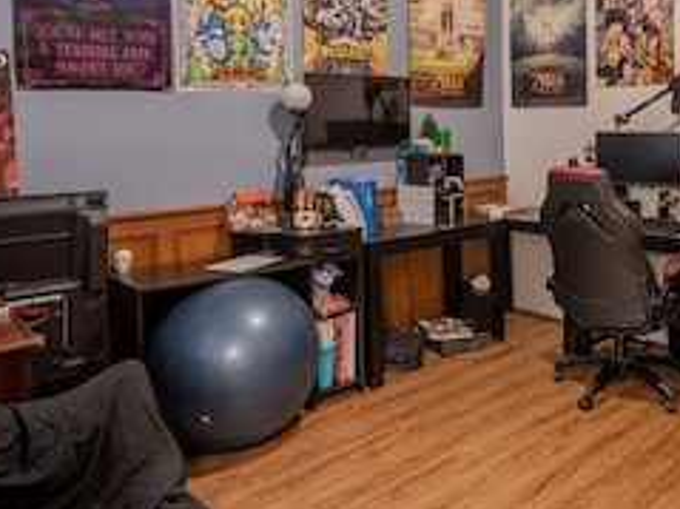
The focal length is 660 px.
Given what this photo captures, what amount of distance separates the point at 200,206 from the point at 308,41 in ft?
3.20

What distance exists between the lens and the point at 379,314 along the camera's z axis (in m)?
3.34

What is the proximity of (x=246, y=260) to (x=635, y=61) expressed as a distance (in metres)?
2.29

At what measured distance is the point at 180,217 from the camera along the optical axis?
332cm

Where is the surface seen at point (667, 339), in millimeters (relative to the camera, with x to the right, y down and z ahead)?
(1760, 459, 3327)

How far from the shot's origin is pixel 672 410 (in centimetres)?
275

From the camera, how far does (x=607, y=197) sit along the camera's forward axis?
2526mm

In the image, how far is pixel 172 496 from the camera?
6.33ft

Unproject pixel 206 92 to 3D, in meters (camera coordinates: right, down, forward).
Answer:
(-0.57, -0.79, 3.25)

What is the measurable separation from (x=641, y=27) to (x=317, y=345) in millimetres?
2365

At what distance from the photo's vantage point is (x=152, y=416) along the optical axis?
79.6 inches

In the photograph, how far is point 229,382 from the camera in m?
2.69

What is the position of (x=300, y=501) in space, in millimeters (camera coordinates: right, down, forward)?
(-73, 793, 2514)

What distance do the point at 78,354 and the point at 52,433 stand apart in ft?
2.52

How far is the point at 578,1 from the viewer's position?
11.6 feet

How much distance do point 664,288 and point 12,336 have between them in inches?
101

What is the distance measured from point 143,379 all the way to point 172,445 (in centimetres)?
20

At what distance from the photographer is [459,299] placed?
4079 mm
